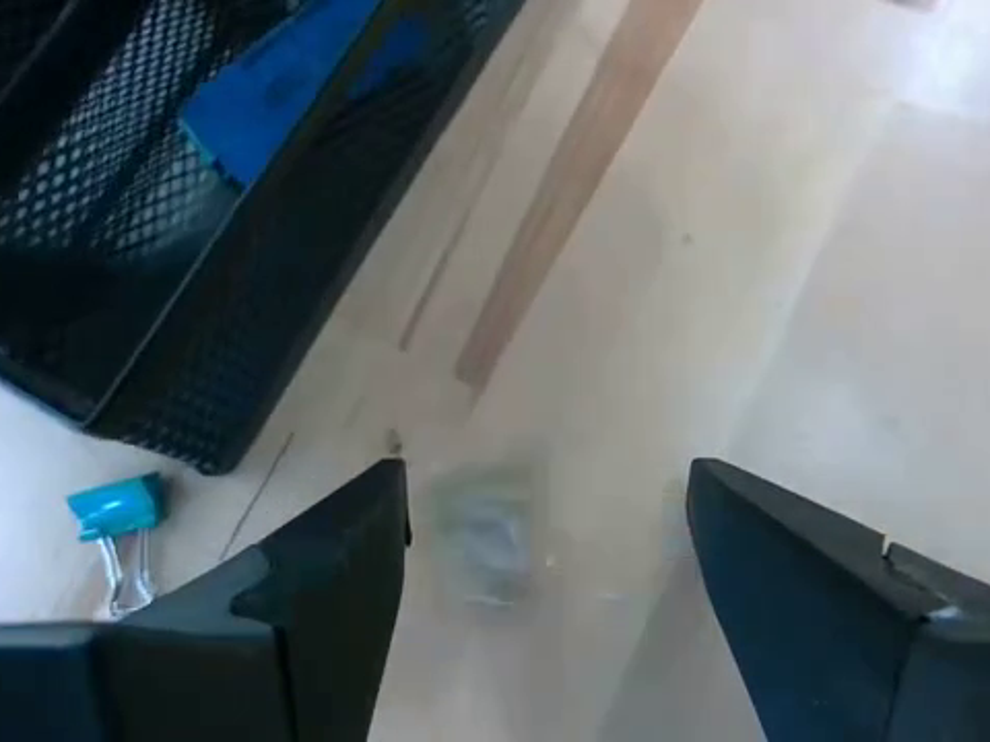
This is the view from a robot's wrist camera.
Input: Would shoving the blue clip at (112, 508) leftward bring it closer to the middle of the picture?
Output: No
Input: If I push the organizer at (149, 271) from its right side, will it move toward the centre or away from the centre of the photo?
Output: Away from the centre
